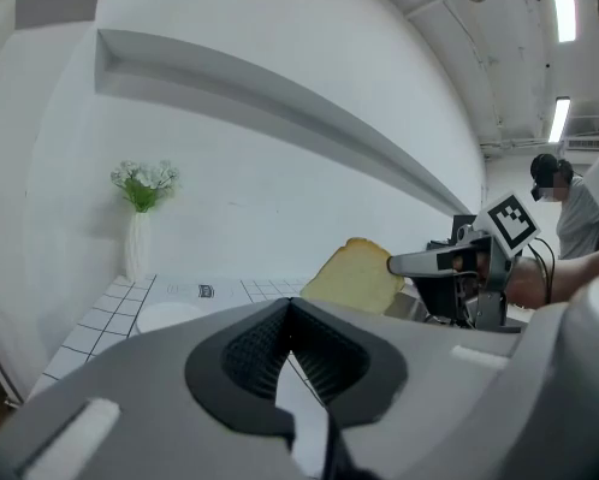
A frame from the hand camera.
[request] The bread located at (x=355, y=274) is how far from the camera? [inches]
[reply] 9.6 inches
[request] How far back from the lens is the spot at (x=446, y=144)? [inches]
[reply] 48.9 inches
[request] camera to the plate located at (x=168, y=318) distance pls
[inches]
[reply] 13.5 inches
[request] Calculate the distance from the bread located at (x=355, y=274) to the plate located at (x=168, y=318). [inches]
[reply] 15.7 inches
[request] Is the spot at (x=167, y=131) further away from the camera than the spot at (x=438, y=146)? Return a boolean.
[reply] false
